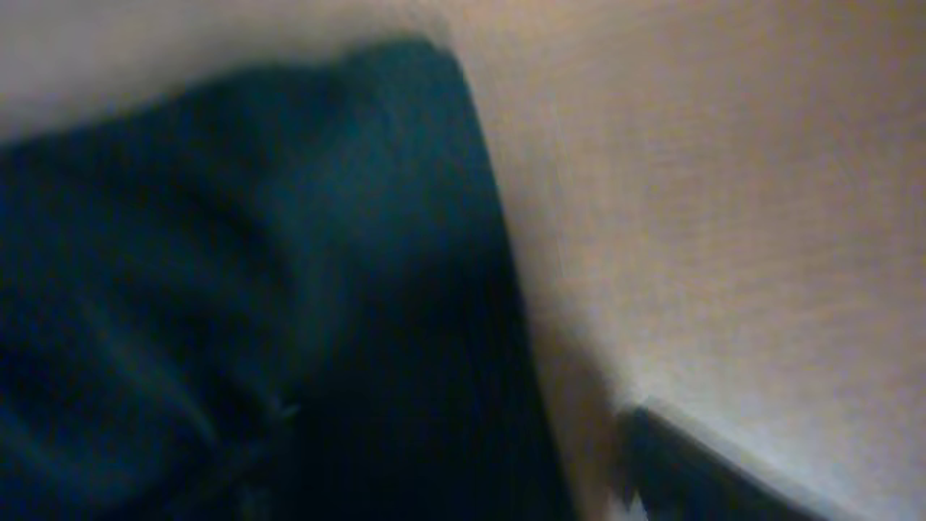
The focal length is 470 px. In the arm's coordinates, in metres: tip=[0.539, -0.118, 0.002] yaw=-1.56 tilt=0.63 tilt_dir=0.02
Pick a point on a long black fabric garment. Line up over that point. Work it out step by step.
Long black fabric garment: pixel (268, 368)
Spot straight below the gripper: (458, 428)
Offset right in the image ≈ -0.041 m
Offset up in the image ≈ 0.011 m
Image right, in the arm's axes = (cos(yaw), sin(yaw)) = (cos(-1.56), sin(-1.56)) = (0.011, -1.000)
Image up, in the arm's axes = (-sin(yaw), cos(yaw)) = (1.000, 0.011)
Move = offset right * image right + offset up * image up = -0.041 * (0.011, -1.000) + 0.011 * (1.000, 0.011) = (0.011, 0.041) m
New position = tip + move = (0.539, -0.118) + (0.011, 0.041) = (0.550, -0.077) m
Distance to move = sqrt(0.011^2 + 0.041^2) = 0.042 m
Lined up before moving (within 0.02 m)? 0.042 >= 0.02, so no
